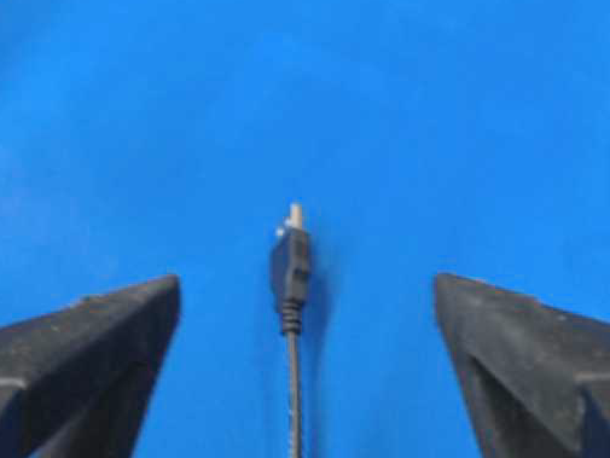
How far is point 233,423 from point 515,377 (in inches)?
5.42

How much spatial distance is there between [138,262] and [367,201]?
0.086 m

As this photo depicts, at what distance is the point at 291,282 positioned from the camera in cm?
24.9

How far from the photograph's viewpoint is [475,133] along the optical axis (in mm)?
316

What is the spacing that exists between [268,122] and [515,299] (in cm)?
19.5

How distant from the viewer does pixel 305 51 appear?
335 millimetres

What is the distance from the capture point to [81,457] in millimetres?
121

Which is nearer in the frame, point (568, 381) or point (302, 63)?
point (568, 381)

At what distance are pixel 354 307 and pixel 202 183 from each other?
0.073 metres

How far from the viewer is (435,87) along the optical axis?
0.330 metres

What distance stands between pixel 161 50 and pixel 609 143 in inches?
7.41

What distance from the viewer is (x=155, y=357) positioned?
14.1cm

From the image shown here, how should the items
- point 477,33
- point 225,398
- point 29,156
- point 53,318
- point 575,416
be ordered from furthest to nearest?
1. point 477,33
2. point 29,156
3. point 225,398
4. point 53,318
5. point 575,416

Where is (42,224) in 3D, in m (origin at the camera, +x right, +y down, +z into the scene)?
(-0.090, -0.002, 0.270)

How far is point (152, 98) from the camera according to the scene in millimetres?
310

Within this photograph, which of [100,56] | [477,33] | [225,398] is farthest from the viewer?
[477,33]

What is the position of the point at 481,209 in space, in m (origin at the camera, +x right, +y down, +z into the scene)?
(0.066, -0.007, 0.293)

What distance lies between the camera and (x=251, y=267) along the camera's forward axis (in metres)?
0.267

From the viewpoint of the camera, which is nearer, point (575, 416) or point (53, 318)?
point (575, 416)

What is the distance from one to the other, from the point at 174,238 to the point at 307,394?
0.072 meters

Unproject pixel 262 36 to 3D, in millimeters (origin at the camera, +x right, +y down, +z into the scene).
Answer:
(-18, -82, 338)

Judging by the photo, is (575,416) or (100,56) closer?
(575,416)

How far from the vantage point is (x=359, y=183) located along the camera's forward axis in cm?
29.4
